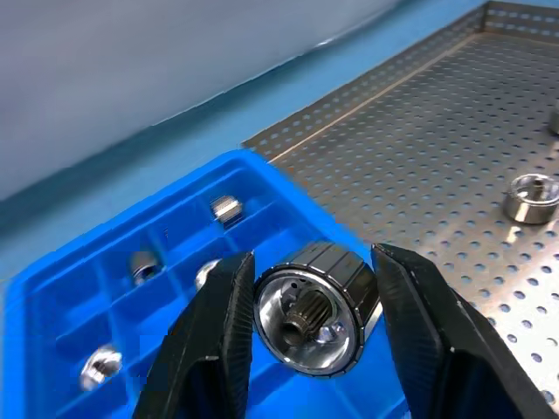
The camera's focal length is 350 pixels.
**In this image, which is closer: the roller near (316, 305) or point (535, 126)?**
roller near (316, 305)

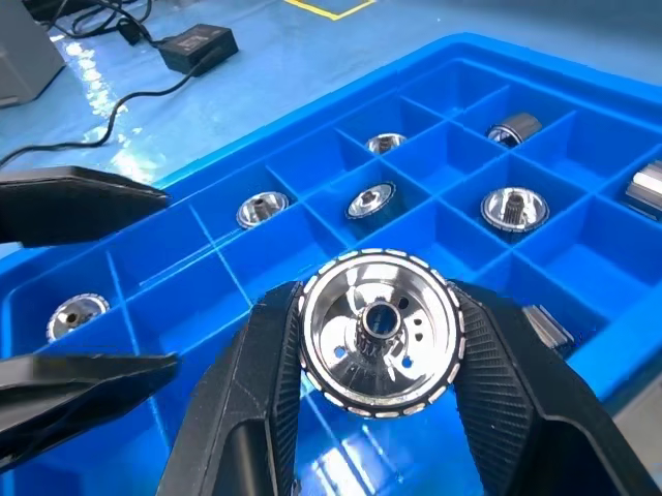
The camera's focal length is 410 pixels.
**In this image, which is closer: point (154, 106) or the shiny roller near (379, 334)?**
shiny roller near (379, 334)

